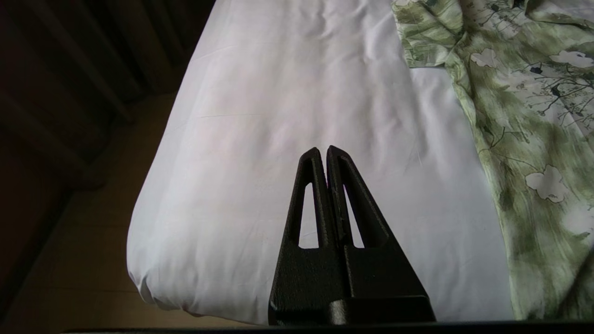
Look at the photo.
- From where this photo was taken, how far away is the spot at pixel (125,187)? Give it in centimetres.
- 108.8 centimetres
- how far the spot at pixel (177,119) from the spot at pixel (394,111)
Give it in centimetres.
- 26.9 centimetres
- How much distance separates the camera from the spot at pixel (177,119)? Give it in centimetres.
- 36.0 centimetres
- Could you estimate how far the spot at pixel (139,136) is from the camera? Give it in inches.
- 49.0 inches
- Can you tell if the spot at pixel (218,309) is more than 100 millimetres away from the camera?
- yes
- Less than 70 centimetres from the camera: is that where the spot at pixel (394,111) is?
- yes
